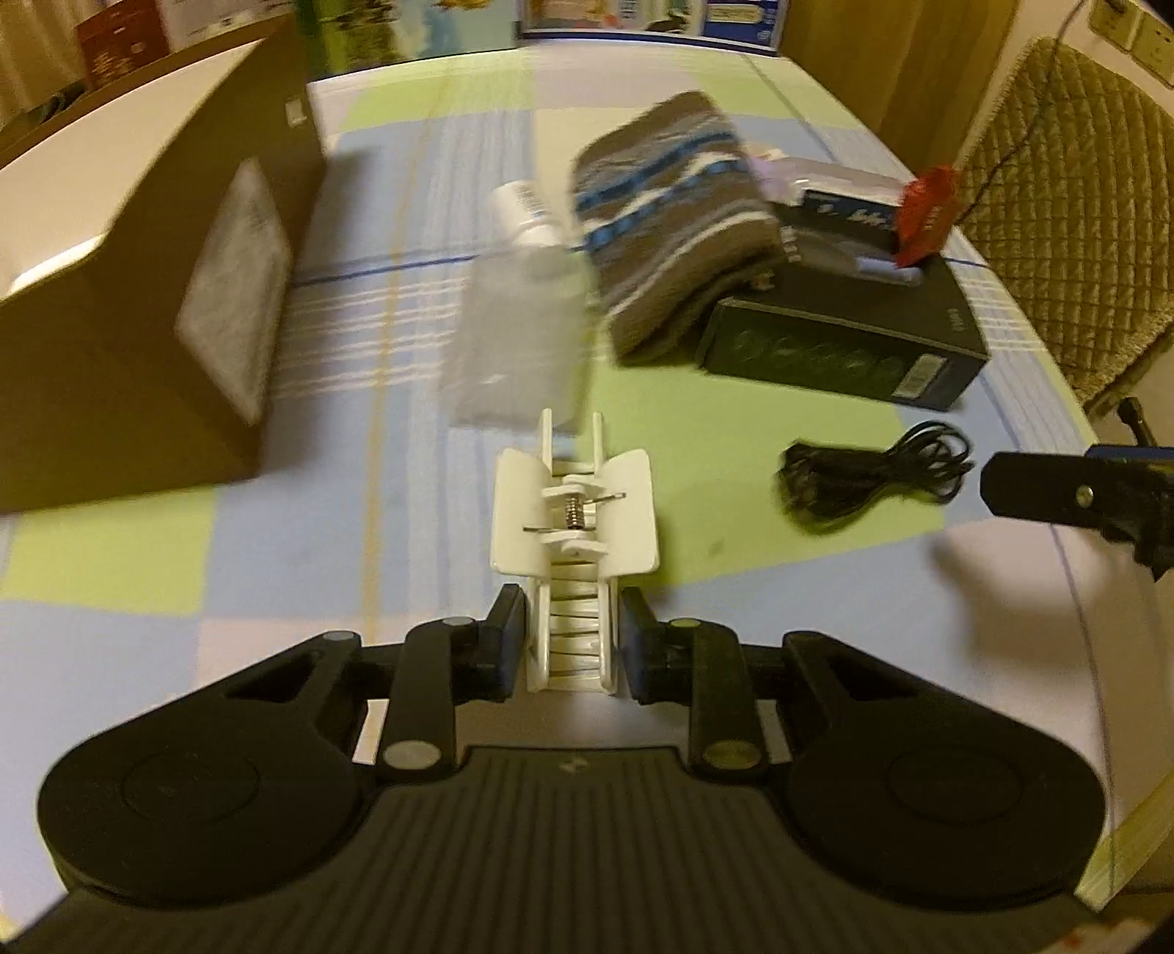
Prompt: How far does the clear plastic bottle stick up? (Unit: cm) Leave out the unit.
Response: 2.3

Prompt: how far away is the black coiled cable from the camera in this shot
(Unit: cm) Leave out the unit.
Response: 18.6

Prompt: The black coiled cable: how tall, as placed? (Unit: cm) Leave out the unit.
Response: 1.9

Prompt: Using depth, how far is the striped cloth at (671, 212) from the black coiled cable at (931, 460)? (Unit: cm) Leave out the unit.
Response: 14.7

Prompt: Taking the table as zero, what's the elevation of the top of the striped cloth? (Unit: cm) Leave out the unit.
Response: 6.4

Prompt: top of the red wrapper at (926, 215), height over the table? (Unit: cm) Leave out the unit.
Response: 9.0

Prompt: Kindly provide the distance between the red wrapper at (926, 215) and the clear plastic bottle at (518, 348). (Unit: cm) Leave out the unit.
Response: 19.2

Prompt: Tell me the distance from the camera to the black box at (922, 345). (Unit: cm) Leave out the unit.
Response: 18.6

